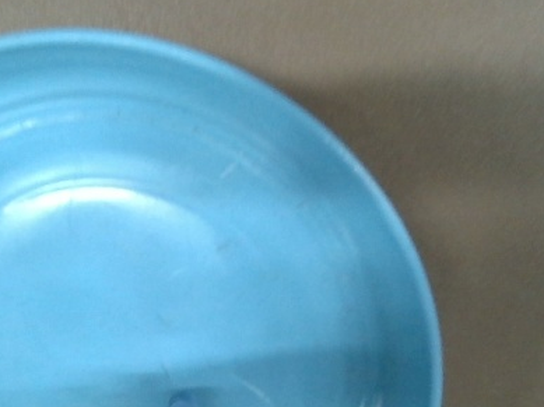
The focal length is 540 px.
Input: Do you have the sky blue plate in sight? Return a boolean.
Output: true
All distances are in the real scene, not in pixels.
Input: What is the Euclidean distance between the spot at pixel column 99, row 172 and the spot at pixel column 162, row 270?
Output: Roughly 0.035 m.
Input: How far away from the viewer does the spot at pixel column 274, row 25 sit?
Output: Looks like 0.159 m.
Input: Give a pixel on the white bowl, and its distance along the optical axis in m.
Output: I don't see the white bowl anywhere in the frame.
